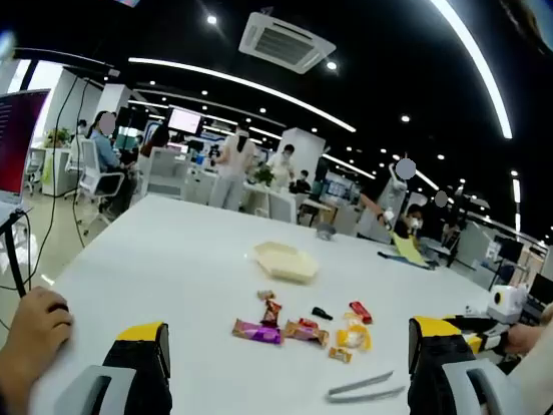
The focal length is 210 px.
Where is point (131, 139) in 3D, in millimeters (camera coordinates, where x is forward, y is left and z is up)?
(2987, 2557, 1245)

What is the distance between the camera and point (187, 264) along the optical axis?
0.477m

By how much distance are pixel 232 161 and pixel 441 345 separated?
2575mm

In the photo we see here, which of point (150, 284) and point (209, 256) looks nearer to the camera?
point (150, 284)

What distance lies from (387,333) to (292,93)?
167.14 inches

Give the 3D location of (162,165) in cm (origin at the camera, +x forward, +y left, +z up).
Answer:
(197.8, 119.2, 45.4)

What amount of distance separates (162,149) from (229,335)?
209.2 centimetres

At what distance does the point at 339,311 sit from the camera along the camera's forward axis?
1.489 ft

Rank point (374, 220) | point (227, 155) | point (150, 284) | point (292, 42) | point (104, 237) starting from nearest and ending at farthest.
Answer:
point (150, 284)
point (104, 237)
point (374, 220)
point (292, 42)
point (227, 155)

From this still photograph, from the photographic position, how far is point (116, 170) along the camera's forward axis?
1758 mm

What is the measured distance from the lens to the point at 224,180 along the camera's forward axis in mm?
2508

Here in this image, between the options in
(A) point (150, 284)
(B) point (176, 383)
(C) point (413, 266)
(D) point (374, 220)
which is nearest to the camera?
(B) point (176, 383)

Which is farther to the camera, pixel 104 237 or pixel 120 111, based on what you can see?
pixel 120 111

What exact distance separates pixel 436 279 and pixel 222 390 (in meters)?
1.312

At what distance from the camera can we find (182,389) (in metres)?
0.165

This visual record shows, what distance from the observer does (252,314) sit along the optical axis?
1.208ft

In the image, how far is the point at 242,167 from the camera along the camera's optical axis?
2.537 meters

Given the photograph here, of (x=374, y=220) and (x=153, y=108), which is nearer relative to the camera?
(x=374, y=220)

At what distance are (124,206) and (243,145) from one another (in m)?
1.571

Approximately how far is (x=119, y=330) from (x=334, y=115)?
4602 mm

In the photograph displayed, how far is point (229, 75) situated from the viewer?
329.7 cm

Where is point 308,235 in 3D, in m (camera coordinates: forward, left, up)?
(1.139, -0.171, -0.149)

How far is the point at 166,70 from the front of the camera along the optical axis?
12.044 feet
